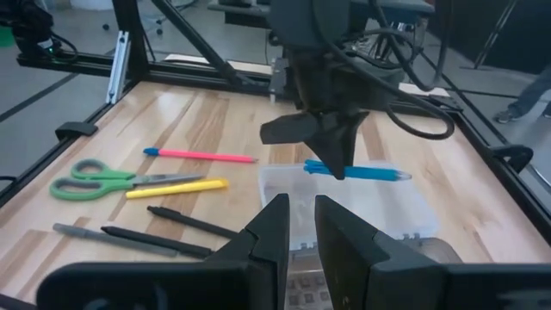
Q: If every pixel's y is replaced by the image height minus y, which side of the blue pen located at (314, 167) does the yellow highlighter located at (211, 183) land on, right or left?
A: left
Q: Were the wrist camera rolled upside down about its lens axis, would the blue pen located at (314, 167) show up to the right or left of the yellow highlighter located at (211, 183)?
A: left
